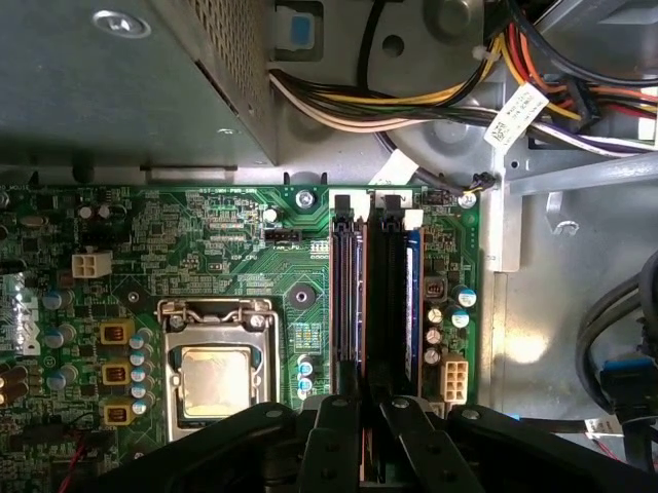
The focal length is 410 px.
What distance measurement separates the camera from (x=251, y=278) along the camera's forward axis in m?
0.181

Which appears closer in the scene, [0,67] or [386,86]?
[0,67]

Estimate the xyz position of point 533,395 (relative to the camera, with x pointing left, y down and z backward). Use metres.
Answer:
(-0.105, 0.075, -0.208)

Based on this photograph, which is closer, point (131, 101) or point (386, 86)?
point (131, 101)

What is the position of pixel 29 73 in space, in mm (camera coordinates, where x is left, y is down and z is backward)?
(49, -29, -66)

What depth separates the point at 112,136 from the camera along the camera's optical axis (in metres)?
0.118

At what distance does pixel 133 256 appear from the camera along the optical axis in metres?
0.179

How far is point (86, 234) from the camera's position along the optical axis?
176 mm

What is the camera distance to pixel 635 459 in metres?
0.164

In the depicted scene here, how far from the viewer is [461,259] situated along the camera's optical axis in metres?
0.184

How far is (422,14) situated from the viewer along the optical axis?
0.185 metres

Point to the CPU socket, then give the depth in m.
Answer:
[217,374], 0.179 m

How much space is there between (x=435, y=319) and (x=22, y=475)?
0.659ft

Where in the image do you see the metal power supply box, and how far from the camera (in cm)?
(123, 83), 7.1 cm

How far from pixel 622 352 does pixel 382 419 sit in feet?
0.549

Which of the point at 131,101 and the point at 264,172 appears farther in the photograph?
the point at 264,172

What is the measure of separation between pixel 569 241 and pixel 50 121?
8.55 inches

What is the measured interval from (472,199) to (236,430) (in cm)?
13.7

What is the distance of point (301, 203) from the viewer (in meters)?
0.179
